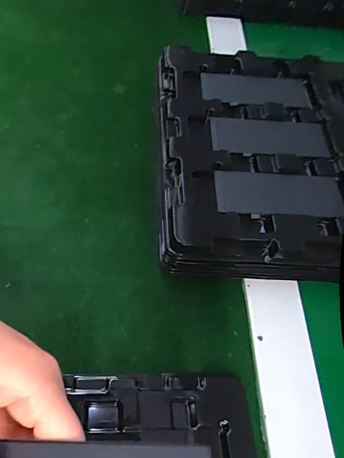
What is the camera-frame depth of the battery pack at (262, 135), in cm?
28.2
